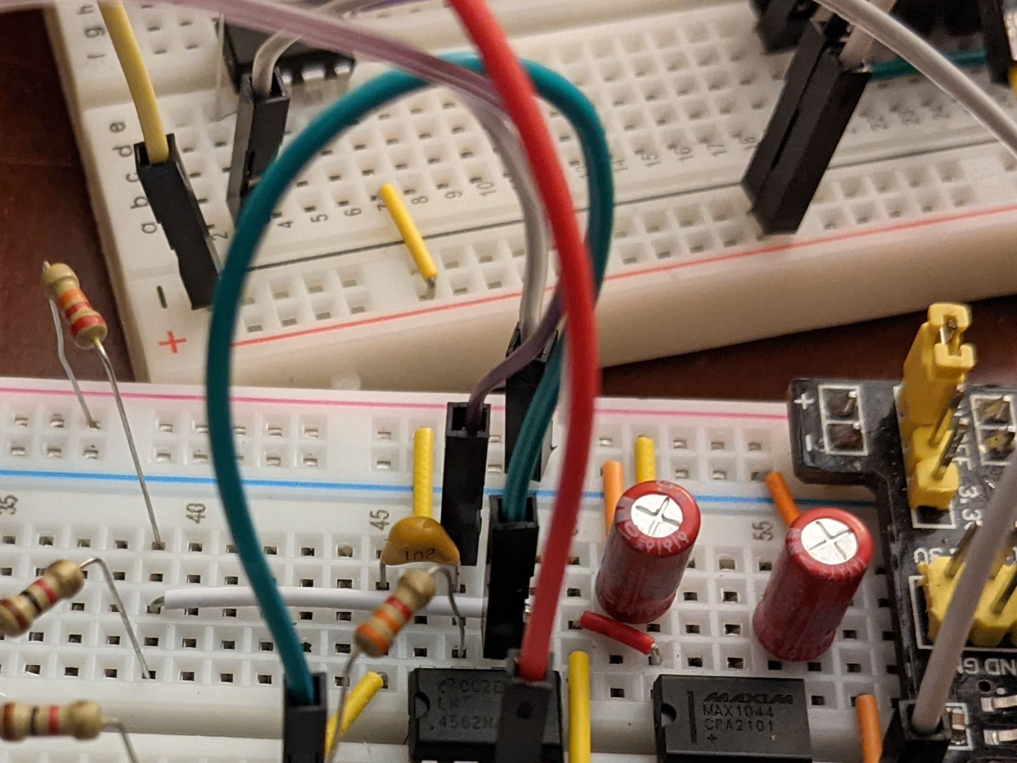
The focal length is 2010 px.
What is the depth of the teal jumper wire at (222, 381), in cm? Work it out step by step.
Edges: (576, 84), (246, 577)
Physical span ≈ 3.2 cm
Apparent span = sqrt((576 - 246)^2 + (577 - 84)^2) = 593 px
Distance from the camera = focal length * physical span / apparent span = 2010 * 3.2 / 593 = 10.8 cm
